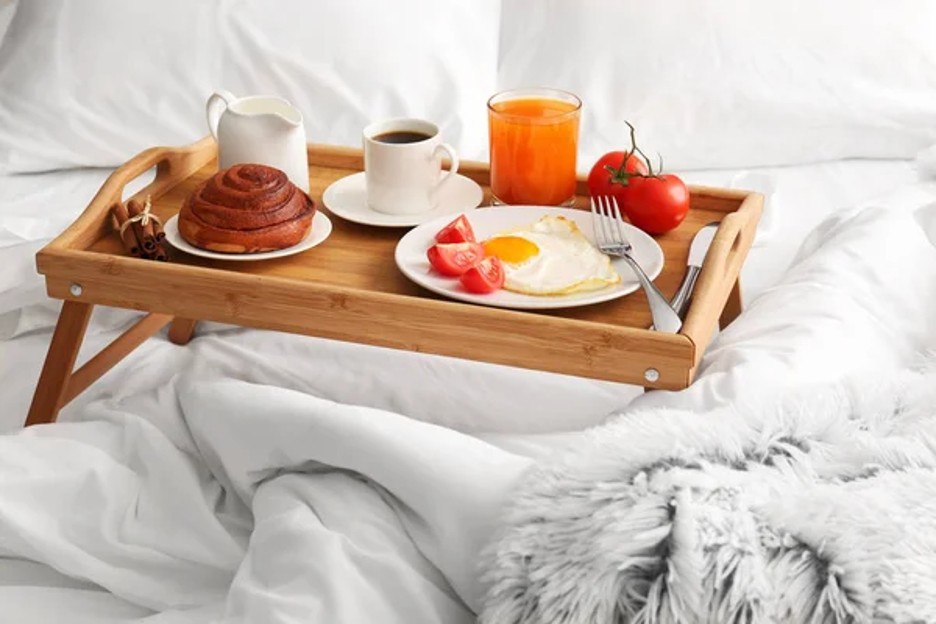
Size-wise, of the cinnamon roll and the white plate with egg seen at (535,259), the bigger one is the white plate with egg.
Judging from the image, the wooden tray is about 0.52m long.
